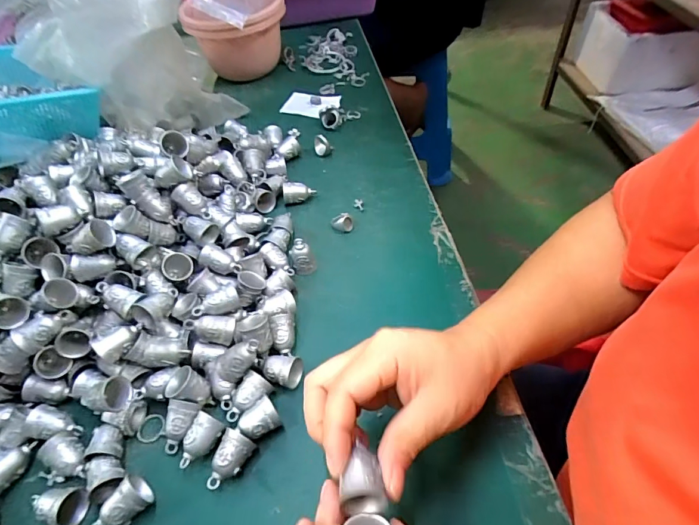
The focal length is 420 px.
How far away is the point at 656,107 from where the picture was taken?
4.083 ft

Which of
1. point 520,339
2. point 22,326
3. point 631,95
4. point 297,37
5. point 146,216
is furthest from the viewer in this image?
point 631,95

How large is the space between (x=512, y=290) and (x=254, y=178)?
30.2cm

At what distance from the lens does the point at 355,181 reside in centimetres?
49.0

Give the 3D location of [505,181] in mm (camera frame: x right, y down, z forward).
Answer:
(558, -291, 1515)

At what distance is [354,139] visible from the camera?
1.782 ft

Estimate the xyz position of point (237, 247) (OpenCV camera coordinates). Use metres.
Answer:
(-0.107, -0.015, 0.406)

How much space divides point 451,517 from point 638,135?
1338mm

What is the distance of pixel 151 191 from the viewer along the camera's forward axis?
1.250ft

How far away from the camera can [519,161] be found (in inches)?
60.31

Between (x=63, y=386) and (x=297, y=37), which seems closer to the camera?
(x=63, y=386)

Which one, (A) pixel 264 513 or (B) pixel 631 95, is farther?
(B) pixel 631 95

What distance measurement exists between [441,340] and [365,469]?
0.082 m

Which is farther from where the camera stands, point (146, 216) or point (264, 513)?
point (146, 216)

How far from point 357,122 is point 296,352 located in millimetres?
343

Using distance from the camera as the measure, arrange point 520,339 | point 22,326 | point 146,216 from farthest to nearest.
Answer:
point 146,216, point 22,326, point 520,339

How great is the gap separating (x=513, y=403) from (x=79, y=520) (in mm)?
311

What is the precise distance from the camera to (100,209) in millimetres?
370

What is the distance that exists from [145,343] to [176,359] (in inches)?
1.25

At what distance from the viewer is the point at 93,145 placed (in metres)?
0.443

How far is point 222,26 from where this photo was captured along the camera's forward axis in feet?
1.861

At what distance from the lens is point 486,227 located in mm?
1426

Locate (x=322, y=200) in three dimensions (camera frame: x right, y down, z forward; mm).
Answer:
(-30, -70, 475)
